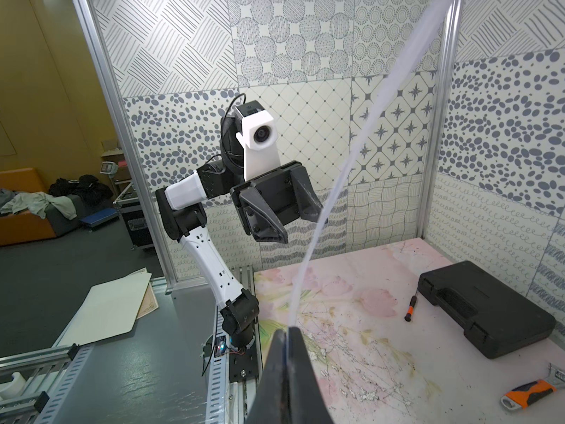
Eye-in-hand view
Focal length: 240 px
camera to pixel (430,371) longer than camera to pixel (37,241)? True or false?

false

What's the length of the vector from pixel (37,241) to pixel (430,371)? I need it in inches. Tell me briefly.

Around 160.2 in.

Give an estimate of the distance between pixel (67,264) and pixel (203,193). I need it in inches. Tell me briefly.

Approximately 111.8 in.

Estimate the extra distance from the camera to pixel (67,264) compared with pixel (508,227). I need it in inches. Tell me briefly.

by 68.2 in

